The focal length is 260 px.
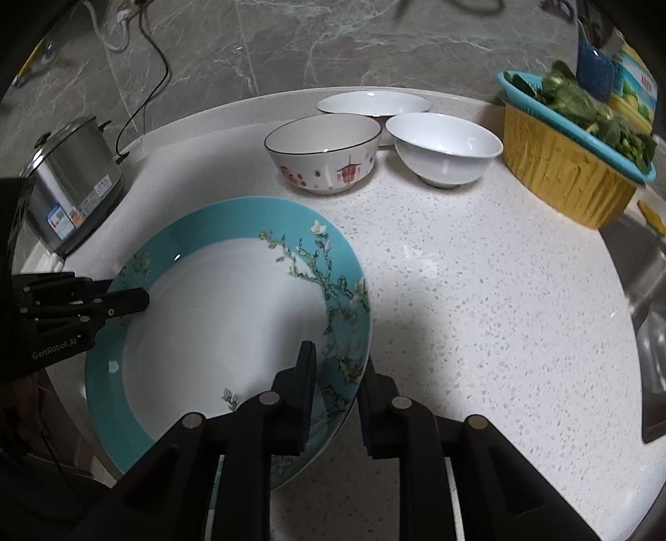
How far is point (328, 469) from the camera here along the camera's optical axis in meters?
0.133

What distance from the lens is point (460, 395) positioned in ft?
0.492

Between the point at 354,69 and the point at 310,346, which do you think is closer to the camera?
the point at 310,346

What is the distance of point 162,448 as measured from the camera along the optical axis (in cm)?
5.0

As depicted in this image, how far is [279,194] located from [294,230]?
0.132 metres

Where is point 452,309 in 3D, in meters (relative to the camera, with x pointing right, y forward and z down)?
(0.095, 0.188, 0.018)

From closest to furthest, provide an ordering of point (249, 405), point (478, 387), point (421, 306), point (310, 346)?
1. point (249, 405)
2. point (310, 346)
3. point (478, 387)
4. point (421, 306)

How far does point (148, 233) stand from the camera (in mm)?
296

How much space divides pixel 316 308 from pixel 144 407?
0.163m

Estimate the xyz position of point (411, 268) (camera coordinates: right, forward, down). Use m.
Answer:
(0.068, 0.215, -0.017)

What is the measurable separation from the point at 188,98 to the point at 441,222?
0.680 m

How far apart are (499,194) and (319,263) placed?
269 mm

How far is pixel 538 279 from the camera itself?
192 millimetres

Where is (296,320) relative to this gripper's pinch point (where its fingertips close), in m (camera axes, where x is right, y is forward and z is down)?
(-0.027, 0.042, -0.014)

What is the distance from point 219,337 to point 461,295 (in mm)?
198

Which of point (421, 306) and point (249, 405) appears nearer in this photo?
point (249, 405)

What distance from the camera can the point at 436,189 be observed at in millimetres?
276

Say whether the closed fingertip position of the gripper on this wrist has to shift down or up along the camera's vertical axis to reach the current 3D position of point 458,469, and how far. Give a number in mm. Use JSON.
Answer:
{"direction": "down", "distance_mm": 19}

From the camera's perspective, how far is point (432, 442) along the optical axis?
0.189 ft

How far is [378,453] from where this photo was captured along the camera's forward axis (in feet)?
0.216

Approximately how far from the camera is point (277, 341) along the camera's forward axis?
0.167 metres

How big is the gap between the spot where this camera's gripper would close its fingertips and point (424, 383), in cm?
7.5

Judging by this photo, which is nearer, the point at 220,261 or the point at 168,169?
the point at 220,261

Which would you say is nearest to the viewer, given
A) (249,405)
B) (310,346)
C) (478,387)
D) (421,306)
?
(249,405)

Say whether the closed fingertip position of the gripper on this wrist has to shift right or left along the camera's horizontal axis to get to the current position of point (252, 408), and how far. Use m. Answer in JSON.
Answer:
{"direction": "left", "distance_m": 0.027}

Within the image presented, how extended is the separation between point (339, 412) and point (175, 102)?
2.592ft

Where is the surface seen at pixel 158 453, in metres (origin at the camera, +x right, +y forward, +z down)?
(-0.051, 0.048, 0.048)
